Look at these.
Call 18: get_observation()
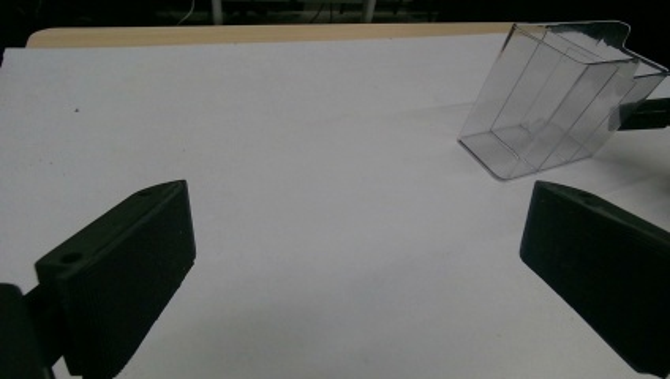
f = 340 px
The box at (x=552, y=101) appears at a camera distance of 22.8 cm.
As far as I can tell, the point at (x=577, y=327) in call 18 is 19.9 cm from the camera.
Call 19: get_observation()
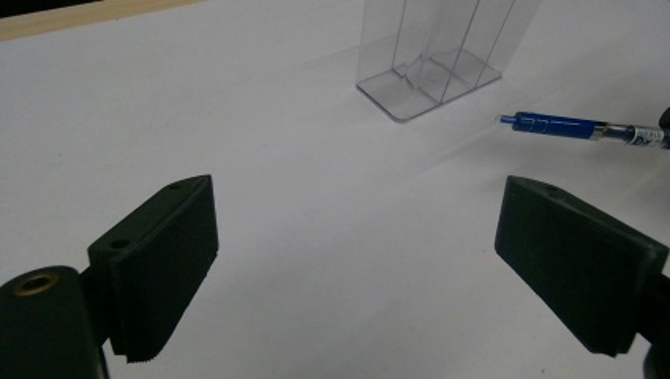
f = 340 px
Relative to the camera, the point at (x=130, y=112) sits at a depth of 25.3 cm.
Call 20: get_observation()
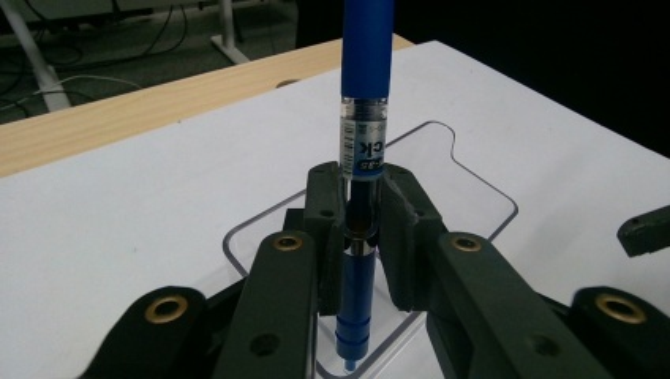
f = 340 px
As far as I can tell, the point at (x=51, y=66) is 131.9 cm from the camera.
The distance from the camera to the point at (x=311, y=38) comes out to 130.2 cm.
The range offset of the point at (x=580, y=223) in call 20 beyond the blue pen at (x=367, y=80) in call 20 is 21.2 cm.
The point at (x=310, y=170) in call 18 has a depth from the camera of 25.7 cm.
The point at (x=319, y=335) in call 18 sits 17.5 cm from the camera.
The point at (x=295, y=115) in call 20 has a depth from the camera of 33.5 cm.
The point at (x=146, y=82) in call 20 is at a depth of 141.0 cm.
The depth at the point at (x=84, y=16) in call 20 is 131.4 cm.
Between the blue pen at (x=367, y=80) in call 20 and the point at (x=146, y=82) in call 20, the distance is 160.3 cm.
